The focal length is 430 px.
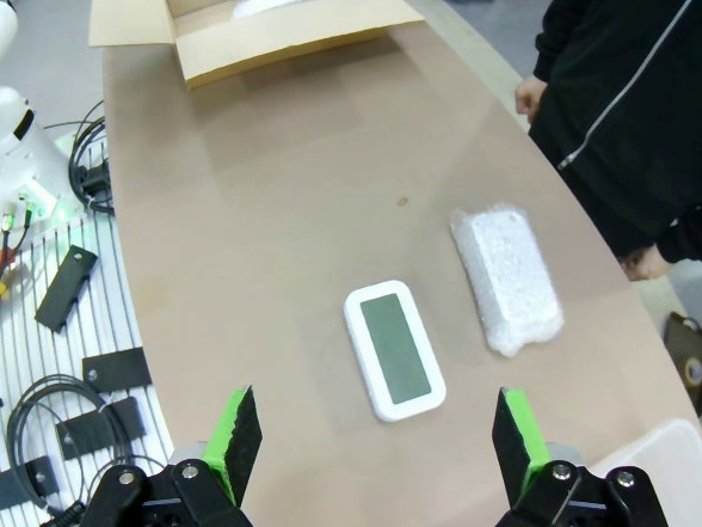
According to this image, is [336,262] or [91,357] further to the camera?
[91,357]

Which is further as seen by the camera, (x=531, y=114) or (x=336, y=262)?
(x=531, y=114)

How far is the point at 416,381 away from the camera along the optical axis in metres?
0.40

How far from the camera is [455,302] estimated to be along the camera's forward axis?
1.604ft

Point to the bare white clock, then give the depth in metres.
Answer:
(394, 348), 0.417 metres

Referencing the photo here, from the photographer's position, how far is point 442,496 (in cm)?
39.6

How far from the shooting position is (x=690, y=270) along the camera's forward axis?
5.056 feet

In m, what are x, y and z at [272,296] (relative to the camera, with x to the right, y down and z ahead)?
(-0.089, 0.038, 0.486)

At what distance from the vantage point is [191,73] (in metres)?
0.48

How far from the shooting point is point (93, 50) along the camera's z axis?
6.879 feet

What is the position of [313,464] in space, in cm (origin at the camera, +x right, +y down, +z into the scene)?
(-3.8, 20.4, 40.9)

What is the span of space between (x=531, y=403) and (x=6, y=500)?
78.4 centimetres

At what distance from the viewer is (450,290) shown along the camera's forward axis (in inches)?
19.50

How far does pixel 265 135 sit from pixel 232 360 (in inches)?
12.48

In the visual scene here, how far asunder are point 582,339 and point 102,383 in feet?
2.18

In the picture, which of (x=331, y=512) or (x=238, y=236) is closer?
(x=331, y=512)

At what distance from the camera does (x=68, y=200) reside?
2.256 ft

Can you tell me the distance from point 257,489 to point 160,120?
1.757 ft
